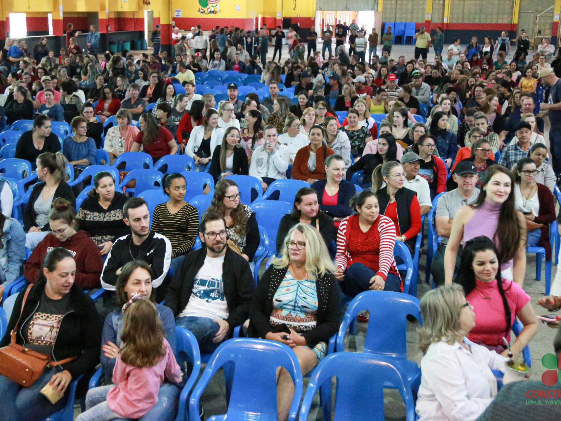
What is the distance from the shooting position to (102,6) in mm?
25851

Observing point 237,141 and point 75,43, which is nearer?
point 237,141

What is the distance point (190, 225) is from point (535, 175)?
9.53 feet

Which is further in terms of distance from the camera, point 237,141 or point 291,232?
point 237,141

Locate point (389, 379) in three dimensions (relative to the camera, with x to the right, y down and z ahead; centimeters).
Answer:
(51, 78, 278)

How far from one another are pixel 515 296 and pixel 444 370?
83cm

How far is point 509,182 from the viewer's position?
3.60 meters

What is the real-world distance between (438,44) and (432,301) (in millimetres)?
22785

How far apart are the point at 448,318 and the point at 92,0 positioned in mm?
26161

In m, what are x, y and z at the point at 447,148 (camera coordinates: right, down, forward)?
(1.99, -0.74, 7.10)

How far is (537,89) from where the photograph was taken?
37.8 ft

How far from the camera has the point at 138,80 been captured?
12.5 meters

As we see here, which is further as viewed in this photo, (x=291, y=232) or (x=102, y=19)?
(x=102, y=19)

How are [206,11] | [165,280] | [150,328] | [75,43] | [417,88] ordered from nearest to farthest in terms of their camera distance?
[150,328] → [165,280] → [417,88] → [75,43] → [206,11]

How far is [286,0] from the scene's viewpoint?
35436mm

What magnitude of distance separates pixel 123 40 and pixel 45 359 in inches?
1065

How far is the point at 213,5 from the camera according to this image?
30321 millimetres

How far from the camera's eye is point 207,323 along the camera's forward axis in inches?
136

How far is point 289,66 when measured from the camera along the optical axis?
44.5 feet

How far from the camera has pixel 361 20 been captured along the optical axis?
34718mm

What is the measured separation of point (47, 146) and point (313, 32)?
1798 centimetres

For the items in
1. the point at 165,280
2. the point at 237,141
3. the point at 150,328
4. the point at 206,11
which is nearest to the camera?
the point at 150,328

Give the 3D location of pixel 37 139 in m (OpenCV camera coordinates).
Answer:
(-2.76, -0.81, 6.82)
